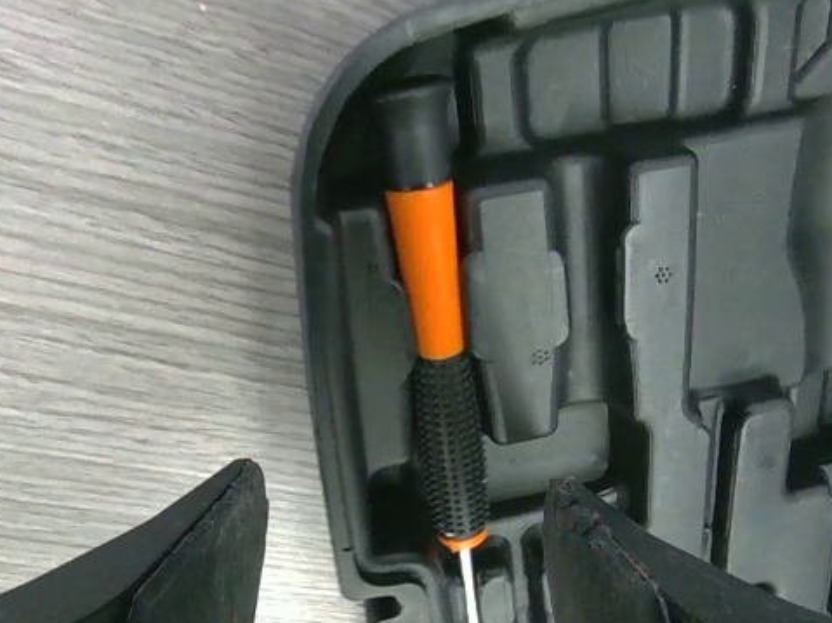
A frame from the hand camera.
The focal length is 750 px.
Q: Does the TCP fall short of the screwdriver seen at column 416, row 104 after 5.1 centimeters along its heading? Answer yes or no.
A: no
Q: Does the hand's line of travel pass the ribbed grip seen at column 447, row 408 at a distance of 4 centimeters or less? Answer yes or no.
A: yes
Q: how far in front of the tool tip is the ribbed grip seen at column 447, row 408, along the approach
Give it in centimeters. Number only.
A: 1
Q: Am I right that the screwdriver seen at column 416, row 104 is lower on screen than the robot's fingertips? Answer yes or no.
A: no
